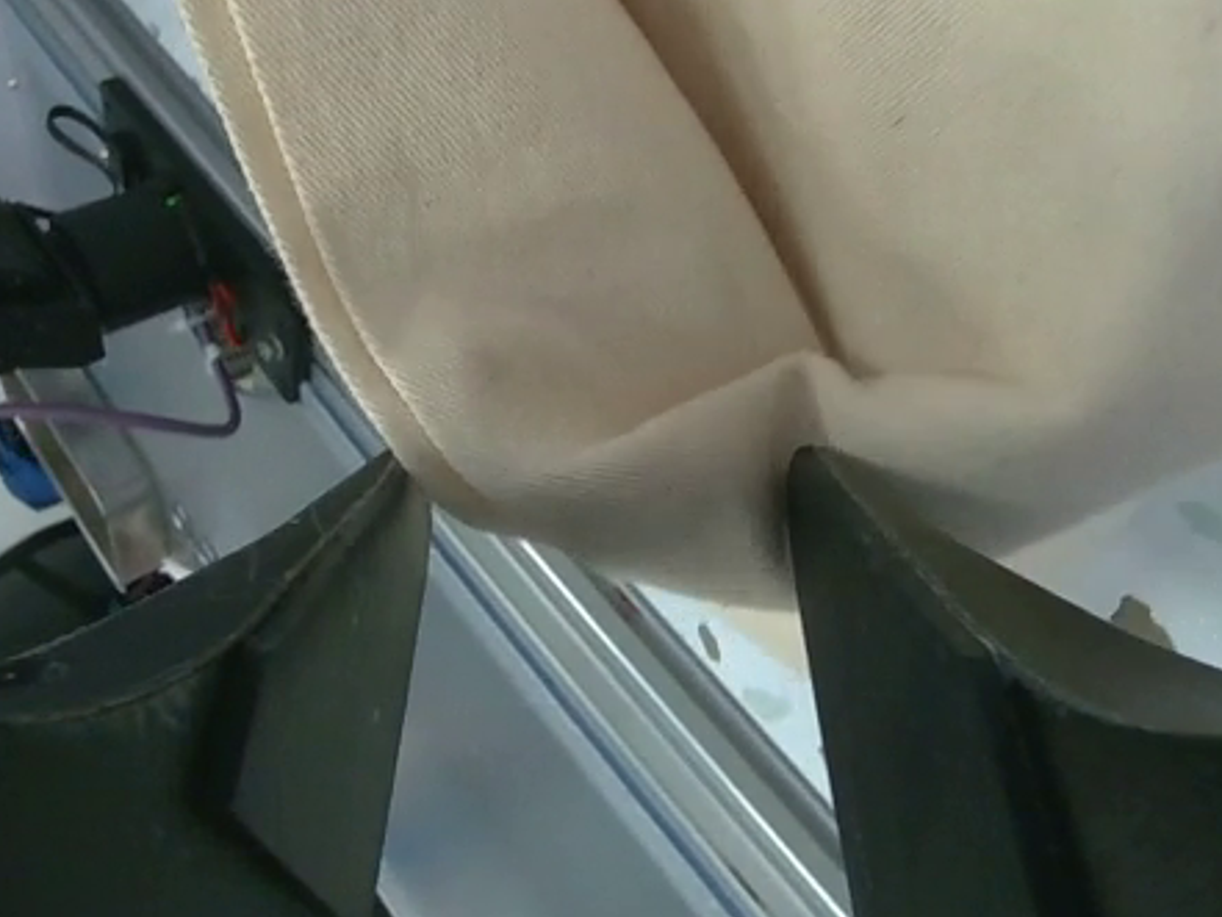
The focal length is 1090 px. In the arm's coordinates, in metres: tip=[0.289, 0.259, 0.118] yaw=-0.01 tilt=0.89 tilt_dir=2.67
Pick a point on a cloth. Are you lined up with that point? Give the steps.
Cloth: pixel (937, 67)
Where the gripper would land if it went straight down: (798, 369)
Gap right in the picture ≈ 0.014 m
Gap up in the picture ≈ 0.051 m
Picture right, in the arm's axes = (cos(yaw), sin(yaw)) = (cos(-0.01), sin(-0.01)) = (1.000, -0.010)
Picture up, in the arm's axes = (-sin(yaw), cos(yaw)) = (0.010, 1.000)
Move = gap right × picture right + gap up × picture up = 0.014 × (1.000, -0.010) + 0.051 × (0.010, 1.000) = (0.015, 0.051) m
New position = tip + move = (0.289, 0.259) + (0.015, 0.051) = (0.304, 0.310) m
Length of the move = √(0.015² + 0.051²) = 0.053 m
Lined up (within 0.02 m)? 0.053 ≥ 0.02, so no
